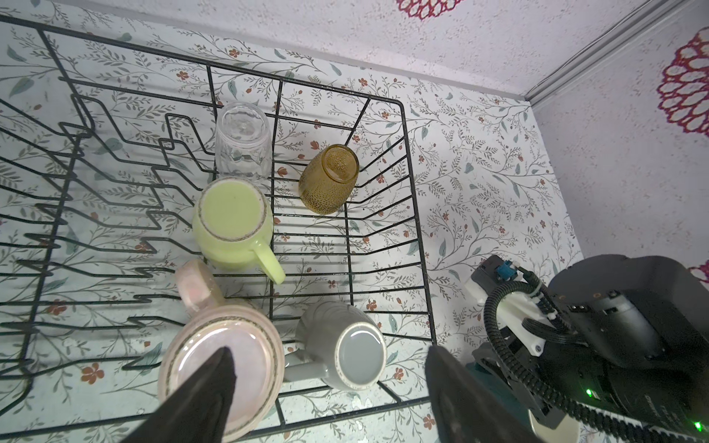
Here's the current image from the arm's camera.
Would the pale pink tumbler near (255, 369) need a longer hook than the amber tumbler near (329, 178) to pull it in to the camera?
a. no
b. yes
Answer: a
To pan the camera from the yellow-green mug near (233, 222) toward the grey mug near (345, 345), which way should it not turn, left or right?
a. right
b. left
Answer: b
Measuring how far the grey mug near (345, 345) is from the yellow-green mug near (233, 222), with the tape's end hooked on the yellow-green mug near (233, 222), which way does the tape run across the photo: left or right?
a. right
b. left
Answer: a
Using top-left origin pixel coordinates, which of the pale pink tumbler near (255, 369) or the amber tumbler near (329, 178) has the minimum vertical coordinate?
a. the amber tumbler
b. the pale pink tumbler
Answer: a
